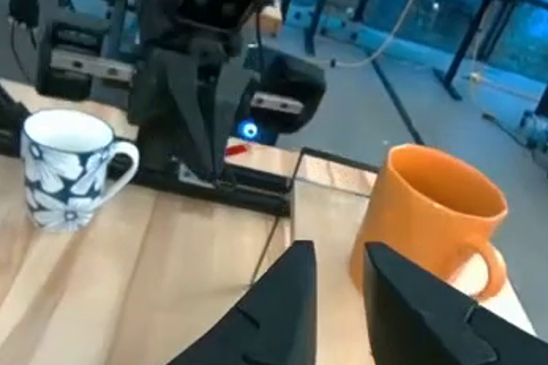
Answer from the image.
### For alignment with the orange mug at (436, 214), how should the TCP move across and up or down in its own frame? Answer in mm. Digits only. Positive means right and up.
[77, -88]

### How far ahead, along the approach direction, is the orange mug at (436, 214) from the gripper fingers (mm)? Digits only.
210

